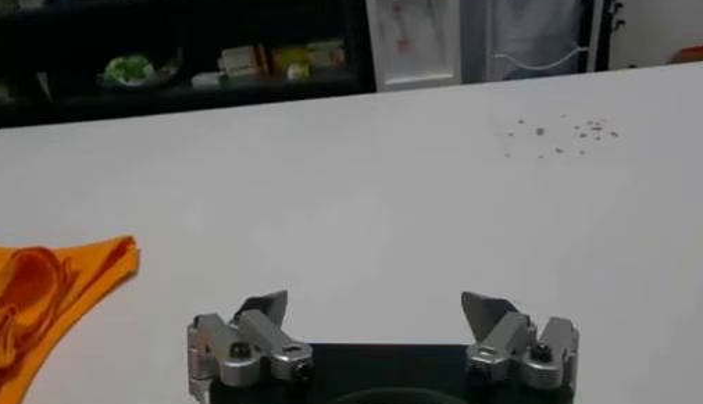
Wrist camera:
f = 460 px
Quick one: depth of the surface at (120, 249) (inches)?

Around 16.3 inches.

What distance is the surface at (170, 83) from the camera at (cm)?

Depth: 196.3 centimetres.

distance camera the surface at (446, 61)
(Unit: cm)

I'd say 155.9 centimetres.

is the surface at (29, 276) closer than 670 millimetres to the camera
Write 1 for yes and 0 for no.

1

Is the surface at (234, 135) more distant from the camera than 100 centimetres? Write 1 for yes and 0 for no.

0

